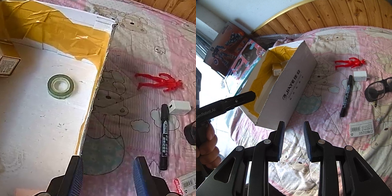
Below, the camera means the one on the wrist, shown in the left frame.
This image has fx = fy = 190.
| gripper opening for the green tape roll at [60, 86] | 5 cm |
